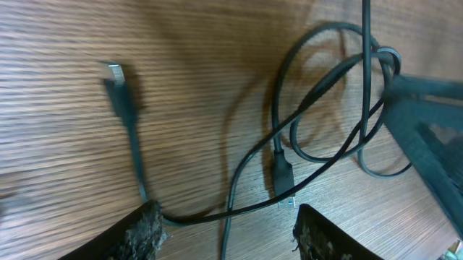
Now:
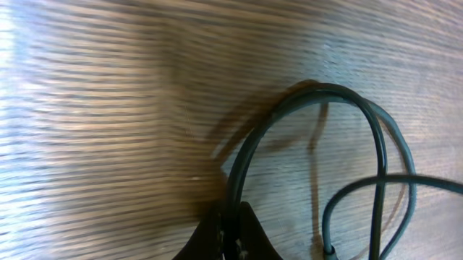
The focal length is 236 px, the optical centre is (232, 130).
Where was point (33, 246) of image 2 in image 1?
out of view
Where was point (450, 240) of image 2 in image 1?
[376, 193]
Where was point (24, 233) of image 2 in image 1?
out of view
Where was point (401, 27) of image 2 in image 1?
out of view
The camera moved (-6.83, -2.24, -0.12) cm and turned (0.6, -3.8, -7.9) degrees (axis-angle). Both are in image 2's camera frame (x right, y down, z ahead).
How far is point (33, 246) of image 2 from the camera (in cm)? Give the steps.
In image 1: out of view, so can't triangulate
Depth by eye ≈ 7.2 cm
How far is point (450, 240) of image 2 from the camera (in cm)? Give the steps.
In image 1: (376, 193)
Lens distortion: small
Corrected for the turn = (376, 193) rotated by (-0.6, 3.8, 7.9) degrees = (388, 220)
Disparity in x = 388 - 450 = -62 px
Pixels from centre = 388 - 232 = 156 px
Depth = (focal length · move right - pixels from centre · move ahead) / disparity = (236 · (-6.83) - 156 · (-0.12)) / (-62) = (-1611.88 - (-18.72)) / (-62) = -1593.16 / (-62) = 25.7 cm
